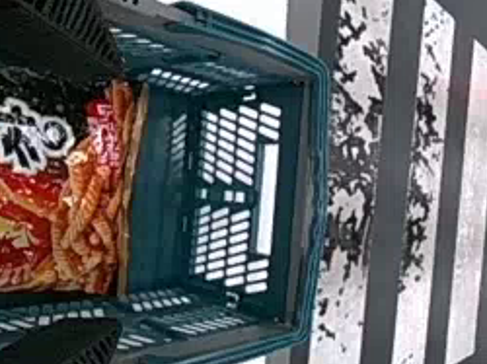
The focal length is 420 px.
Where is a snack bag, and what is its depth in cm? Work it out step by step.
Position in the image: (32, 133)
Opposite edges: (33, 73), (37, 291)
Apparent size = √((37 - 33)² + (291 - 73)²) = 218 px
Physical size ≈ 14.4 cm
Distance = focal length · physical size / apparent size = 420 · 14.4 / 218 = 27.7 cm
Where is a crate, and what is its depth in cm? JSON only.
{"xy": [213, 310], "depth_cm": 33.7}
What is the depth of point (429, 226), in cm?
252.2
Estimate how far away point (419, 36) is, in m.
2.279
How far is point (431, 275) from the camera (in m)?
2.584
